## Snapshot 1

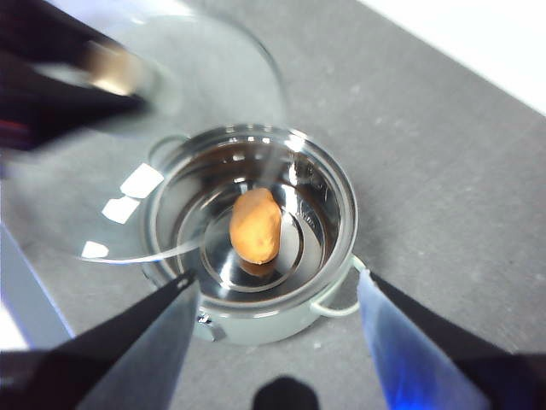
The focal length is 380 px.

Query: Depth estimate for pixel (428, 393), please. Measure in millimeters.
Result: Roughly 86 mm from the viewpoint.
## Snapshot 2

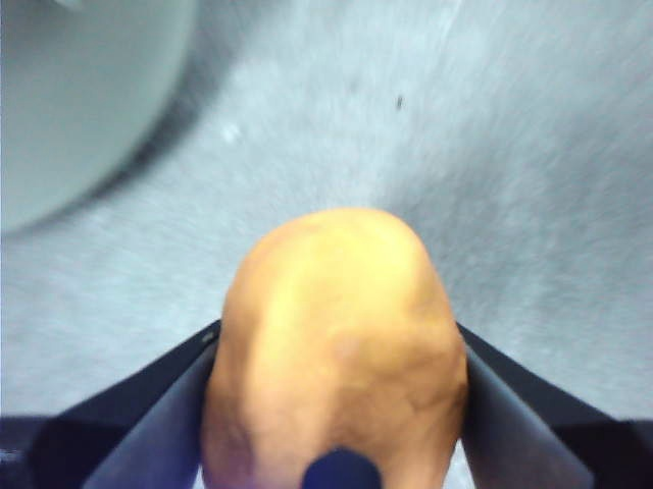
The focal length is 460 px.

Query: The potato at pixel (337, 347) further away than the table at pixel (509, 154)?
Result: no
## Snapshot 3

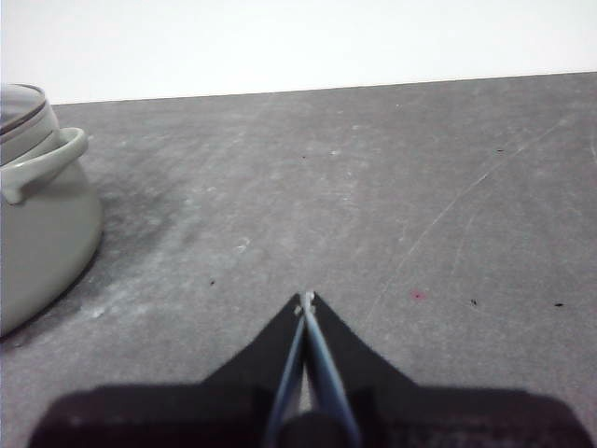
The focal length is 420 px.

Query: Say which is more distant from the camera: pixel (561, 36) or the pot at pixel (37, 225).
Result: Looks like pixel (561, 36).
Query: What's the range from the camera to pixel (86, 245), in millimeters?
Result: The depth is 340 mm.
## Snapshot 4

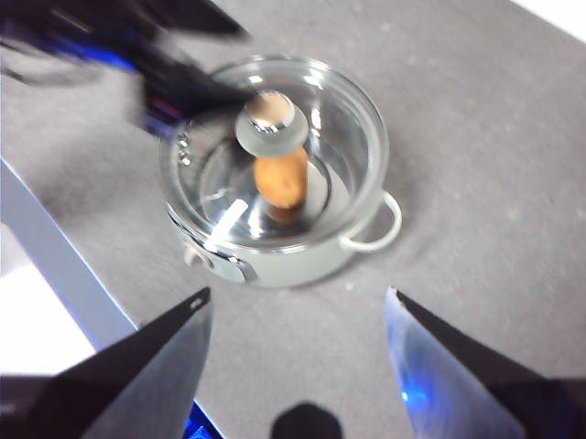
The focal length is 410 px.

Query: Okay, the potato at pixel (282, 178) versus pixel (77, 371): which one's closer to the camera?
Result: pixel (77, 371)
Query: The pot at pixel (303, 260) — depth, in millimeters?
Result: Around 410 mm.
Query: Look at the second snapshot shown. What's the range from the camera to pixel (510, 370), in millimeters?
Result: Maybe 108 mm.
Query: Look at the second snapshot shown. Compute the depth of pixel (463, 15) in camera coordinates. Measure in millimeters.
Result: I'd say 233 mm.
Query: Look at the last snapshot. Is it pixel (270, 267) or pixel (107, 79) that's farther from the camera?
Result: Pixel (107, 79) is further.
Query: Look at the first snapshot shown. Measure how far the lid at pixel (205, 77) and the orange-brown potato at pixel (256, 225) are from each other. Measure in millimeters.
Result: ~386 mm
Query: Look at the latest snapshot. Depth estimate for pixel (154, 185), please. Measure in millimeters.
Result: Around 569 mm.
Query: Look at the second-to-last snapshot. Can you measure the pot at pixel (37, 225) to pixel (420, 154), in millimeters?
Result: It's about 380 mm.
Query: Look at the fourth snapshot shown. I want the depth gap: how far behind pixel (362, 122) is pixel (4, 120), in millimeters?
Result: I'd say 164 mm.
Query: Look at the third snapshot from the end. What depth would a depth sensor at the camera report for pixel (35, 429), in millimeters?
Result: That's 66 mm.
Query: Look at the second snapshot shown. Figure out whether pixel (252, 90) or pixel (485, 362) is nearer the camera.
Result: Pretty sure it's pixel (485, 362).
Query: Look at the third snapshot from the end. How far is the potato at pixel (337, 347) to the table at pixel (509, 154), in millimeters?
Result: Best guess: 177 mm.
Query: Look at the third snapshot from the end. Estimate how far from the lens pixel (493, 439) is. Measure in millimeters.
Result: Somewhere near 100 mm.
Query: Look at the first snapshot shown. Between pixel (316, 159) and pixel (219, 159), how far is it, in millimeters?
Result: About 126 mm apart.
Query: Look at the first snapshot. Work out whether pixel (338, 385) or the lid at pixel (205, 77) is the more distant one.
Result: That's the lid at pixel (205, 77).
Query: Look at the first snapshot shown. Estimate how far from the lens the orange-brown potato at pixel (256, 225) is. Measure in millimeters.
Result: Estimated at 440 mm.
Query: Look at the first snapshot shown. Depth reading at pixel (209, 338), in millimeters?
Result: Estimated at 423 mm.
